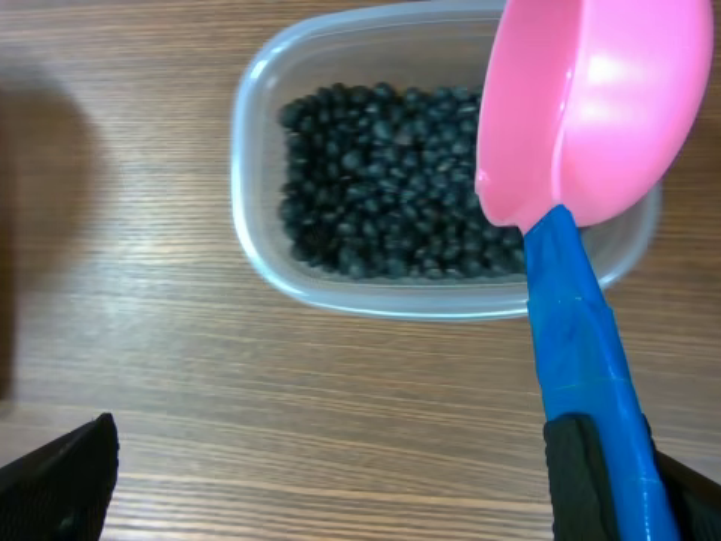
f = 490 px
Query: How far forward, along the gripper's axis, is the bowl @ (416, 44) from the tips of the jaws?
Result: 15.0 cm
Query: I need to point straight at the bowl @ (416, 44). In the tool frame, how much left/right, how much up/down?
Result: 2.5 cm right; 7.2 cm up
